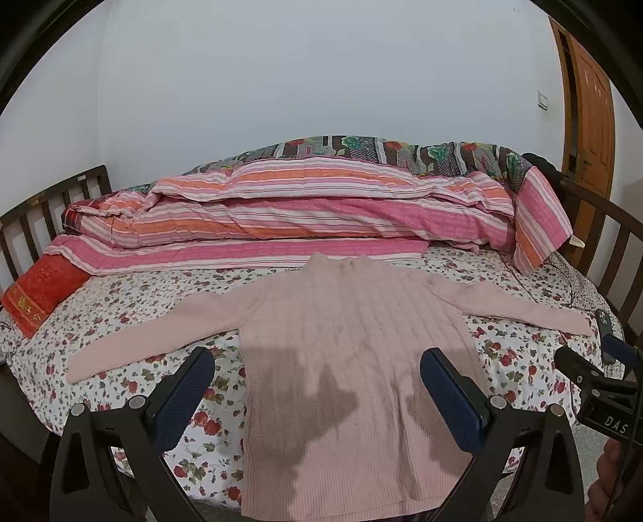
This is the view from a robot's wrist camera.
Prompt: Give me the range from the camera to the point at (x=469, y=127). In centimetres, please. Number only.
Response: 63.1

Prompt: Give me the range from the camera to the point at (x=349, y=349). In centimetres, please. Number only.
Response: 35.0

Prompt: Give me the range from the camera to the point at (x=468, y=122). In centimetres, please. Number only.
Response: 62.1

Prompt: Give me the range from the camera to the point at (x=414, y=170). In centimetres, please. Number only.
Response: 66.8

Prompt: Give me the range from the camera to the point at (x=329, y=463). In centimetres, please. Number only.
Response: 22.0

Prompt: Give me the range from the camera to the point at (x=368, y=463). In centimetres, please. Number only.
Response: 22.0

